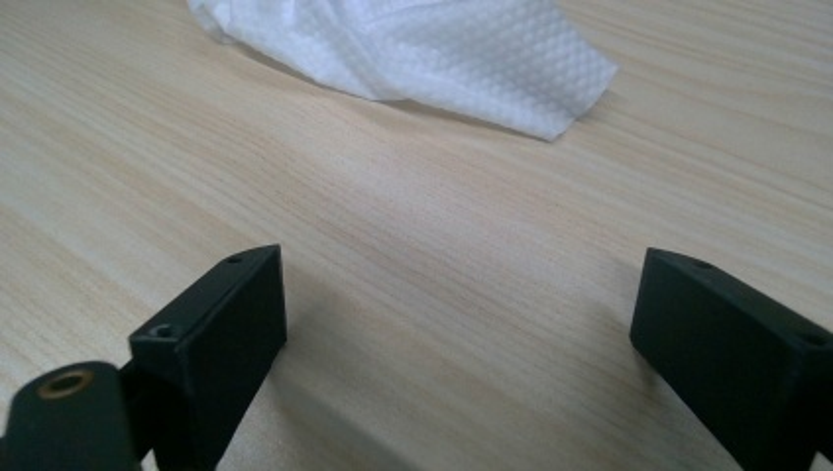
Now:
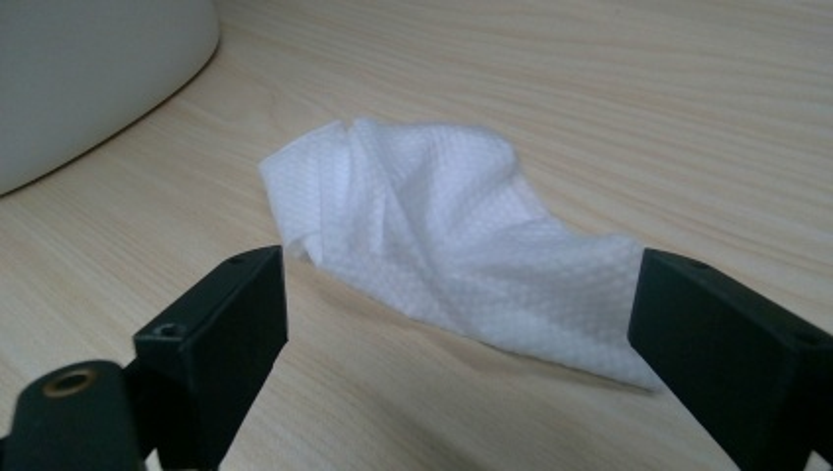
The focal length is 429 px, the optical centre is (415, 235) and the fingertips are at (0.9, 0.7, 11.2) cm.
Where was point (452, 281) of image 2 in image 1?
[362, 37]
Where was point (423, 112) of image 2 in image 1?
out of view
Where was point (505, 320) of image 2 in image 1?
[412, 77]
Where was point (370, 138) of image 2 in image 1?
out of view
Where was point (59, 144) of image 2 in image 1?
out of view
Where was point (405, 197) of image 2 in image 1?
out of view
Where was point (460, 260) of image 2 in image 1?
[370, 14]
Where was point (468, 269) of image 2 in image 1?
[378, 24]
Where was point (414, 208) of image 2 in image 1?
out of view
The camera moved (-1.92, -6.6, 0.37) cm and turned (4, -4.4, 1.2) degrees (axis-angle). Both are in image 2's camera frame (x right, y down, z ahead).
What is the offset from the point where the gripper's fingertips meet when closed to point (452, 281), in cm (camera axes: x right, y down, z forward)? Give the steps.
In image 1: (362, 37)
Lens distortion: small
Without the rotation = (362, 37) rotated by (-4, 4.4, -1.2) degrees = (393, 74)
Parallax in y = 74 - 281 = -207 px
Pixels from centre = 74 - 235 = -161 px
Depth = (focal length * move down - pixels from centre * move ahead) / parallax = (429 * (-6.6) - (-161) * 0.37) / (-207) = (-2831.4 - (-59.57)) / (-207) = -2771.83 / (-207) = 13.4 cm
Right of the camera = (x - centre x) * depth / focal length = (452 - 415) * 13.4 / 429 = 1.2 cm
Down from the camera = (y - centre y) * depth / focal length = (281 - 235) * 13.4 / 429 = 1.4 cm
Offset = (right, down, depth) - fingertips = (1.2, 1.4, 13.4) - (0.9, 0.7, 11.2) = (0.3, 0.7, 2.2) cm
Would the fingertips close on that exact spot? no
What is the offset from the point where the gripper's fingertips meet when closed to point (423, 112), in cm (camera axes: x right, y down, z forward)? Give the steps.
In image 1: out of view, so can't triangulate
Estimated depth ≈ 19.4 cm
Right of the camera = (x - centre x) * depth / focal length = (423 - 415) * 19.4 / 429 = 0.4 cm
Down from the camera = (y - centre y) * depth / focal length = (112 - 235) * 19.4 / 429 = -5.6 cm
Offset = (right, down, depth) - fingertips = (0.4, -5.6, 19.4) - (0.9, 0.7, 11.2) = (-0.5, -6.3, 8.2) cm
Would the fingertips close on that exact spot? no
